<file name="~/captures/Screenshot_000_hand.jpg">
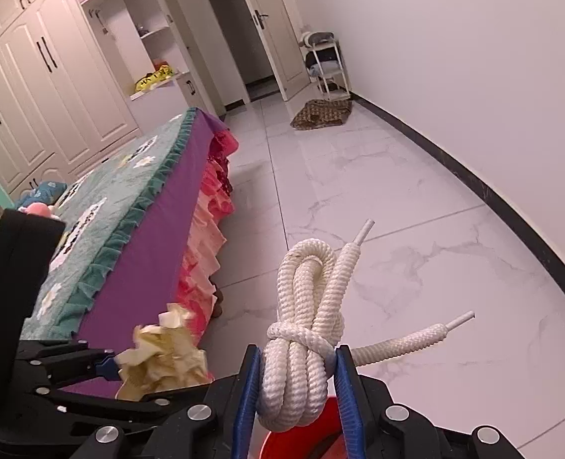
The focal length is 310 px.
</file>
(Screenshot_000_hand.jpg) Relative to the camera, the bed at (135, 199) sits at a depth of 0.651 m.
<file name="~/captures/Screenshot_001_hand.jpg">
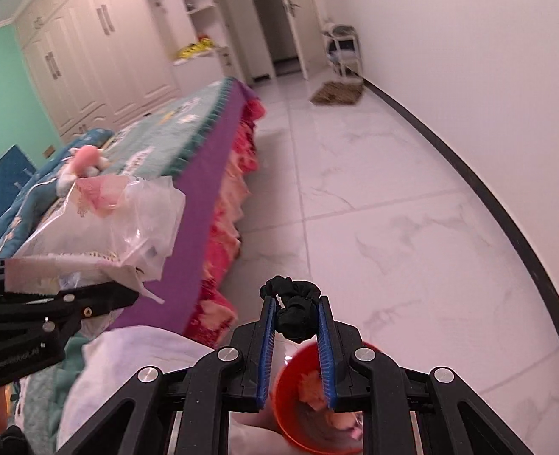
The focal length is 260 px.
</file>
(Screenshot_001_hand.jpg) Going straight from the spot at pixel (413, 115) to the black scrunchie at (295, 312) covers 1.686 m.
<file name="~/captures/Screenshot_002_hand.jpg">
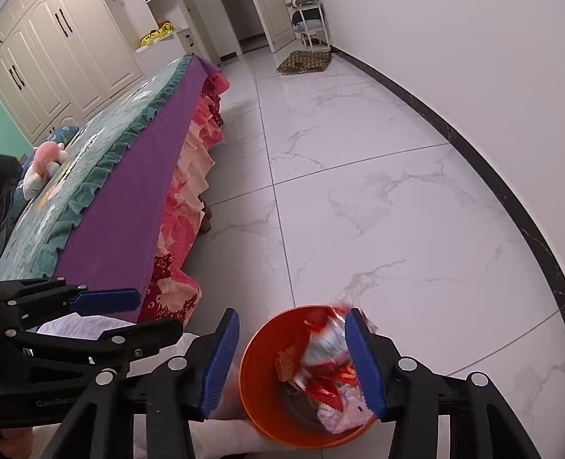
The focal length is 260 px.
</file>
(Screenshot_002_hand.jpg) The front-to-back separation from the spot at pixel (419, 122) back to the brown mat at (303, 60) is 0.752 m.
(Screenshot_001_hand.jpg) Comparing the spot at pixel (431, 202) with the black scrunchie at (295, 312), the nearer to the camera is the black scrunchie at (295, 312).
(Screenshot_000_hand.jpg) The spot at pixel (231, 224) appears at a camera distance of 1.409 m.
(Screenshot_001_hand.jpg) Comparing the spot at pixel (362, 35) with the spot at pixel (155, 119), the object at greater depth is the spot at pixel (362, 35).
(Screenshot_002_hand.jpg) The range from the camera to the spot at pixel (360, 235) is 0.739 m.
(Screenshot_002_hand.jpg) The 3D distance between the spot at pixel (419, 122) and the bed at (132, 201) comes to 1.192 m.
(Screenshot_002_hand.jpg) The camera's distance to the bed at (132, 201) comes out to 0.439 m.
